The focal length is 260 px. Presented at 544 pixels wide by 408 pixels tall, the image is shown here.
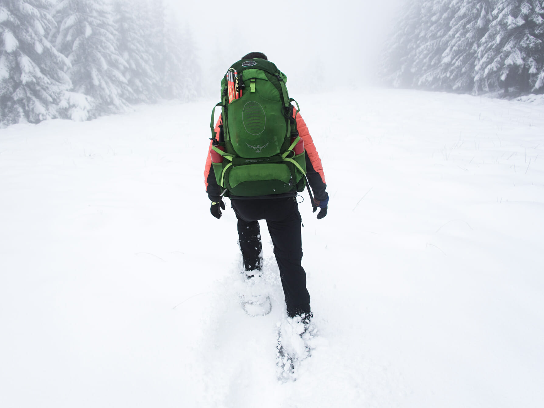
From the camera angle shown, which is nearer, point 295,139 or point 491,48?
point 295,139

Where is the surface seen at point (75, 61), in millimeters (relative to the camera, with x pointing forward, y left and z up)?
(17401, 13532, 9784)

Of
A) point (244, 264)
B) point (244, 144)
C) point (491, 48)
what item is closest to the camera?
point (244, 144)

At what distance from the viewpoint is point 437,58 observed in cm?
2527

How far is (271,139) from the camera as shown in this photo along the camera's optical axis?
5.64 feet

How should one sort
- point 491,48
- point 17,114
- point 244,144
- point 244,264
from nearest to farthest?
point 244,144 < point 244,264 < point 17,114 < point 491,48

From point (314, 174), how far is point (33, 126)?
15.8 m

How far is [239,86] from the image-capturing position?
5.76 ft

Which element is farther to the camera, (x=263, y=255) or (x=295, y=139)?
(x=263, y=255)

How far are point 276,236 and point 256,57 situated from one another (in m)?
1.44

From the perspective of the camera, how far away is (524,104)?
41.5 feet

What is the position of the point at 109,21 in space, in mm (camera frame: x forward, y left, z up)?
(18237, 11711, 13083)

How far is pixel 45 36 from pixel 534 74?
26.7 meters

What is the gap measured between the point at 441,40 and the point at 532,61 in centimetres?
1244

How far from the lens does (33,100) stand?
1259 cm

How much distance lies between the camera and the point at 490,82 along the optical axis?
17161 mm

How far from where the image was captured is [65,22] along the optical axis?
53.9ft

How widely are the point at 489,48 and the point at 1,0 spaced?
25.9 metres

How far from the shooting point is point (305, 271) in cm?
297

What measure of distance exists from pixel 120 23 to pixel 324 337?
100 feet

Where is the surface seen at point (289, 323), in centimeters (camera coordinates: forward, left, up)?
(223, -14, -102)

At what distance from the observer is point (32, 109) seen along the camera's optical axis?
12.6 m

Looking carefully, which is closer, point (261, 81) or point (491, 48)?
point (261, 81)
